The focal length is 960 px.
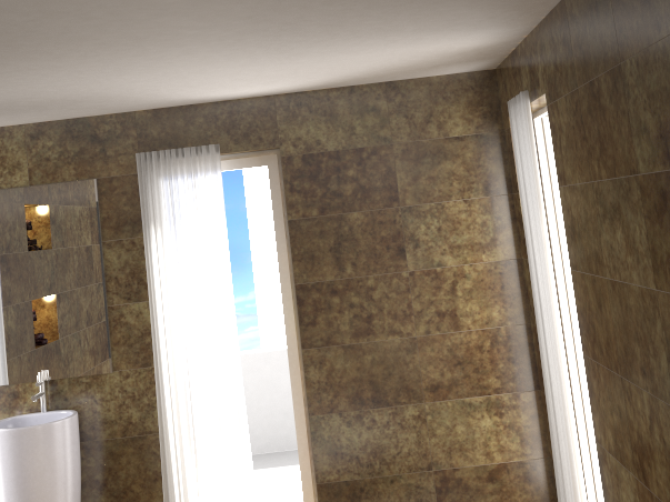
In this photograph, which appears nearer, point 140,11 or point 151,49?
point 140,11

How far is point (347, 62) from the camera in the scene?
4566mm

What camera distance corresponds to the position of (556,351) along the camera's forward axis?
4542 mm

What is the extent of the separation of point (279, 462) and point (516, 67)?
4.10 m

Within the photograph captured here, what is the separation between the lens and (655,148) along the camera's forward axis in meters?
2.81

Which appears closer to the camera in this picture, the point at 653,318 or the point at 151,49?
the point at 653,318

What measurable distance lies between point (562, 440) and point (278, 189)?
2.03 meters

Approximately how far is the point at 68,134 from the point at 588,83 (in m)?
3.15

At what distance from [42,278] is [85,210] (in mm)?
438

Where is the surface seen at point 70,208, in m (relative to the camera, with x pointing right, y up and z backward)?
(-1.49, 0.25, -5.43)

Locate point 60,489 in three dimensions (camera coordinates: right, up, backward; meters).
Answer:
(-1.40, -1.19, -5.13)

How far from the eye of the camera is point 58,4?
9.35 ft

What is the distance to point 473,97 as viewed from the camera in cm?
538

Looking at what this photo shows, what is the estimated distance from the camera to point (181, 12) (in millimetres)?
3137

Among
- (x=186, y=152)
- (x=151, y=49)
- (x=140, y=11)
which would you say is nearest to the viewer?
(x=140, y=11)

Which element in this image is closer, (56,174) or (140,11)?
(140,11)

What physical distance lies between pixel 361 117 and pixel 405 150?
309 millimetres

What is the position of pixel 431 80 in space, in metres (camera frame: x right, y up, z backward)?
(0.55, 0.97, -5.38)

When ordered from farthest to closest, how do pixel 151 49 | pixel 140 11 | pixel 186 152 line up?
pixel 186 152, pixel 151 49, pixel 140 11

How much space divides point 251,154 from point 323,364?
4.08 feet

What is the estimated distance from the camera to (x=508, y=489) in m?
5.45

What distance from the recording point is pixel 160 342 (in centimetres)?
543

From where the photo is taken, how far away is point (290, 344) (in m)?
5.55
